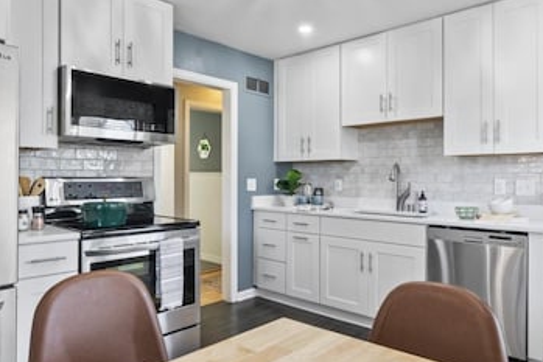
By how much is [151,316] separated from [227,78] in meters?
3.09

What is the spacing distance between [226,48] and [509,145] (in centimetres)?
264

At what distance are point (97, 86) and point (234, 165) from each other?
1.76 m

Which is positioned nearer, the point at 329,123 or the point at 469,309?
the point at 469,309

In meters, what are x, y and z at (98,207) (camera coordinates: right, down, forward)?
(-1.08, 0.16, 2.65)

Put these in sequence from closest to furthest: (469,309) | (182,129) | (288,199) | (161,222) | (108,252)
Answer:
1. (469,309)
2. (108,252)
3. (161,222)
4. (288,199)
5. (182,129)

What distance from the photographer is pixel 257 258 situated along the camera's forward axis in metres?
4.39

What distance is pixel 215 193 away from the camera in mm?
5967

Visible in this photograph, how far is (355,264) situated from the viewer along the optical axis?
3.57 m

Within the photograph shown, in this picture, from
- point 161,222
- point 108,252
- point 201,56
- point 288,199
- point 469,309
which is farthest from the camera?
point 288,199

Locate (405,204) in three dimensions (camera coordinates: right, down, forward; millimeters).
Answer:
(1193, 202, 3851)

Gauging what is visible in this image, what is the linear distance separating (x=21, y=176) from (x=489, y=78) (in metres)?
3.33

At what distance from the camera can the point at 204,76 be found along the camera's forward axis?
3.93 metres

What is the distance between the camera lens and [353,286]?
11.7ft

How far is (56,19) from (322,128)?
2.52m

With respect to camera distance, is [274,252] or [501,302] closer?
[501,302]

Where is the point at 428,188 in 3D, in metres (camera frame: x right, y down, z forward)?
(1.38, 0.06, 3.80)

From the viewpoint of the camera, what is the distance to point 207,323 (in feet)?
11.9

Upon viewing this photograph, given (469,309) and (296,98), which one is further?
(296,98)

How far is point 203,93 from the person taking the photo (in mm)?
5773

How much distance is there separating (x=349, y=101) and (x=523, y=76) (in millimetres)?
1448

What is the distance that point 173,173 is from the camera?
5.50 m

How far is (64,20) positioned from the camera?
8.49 feet
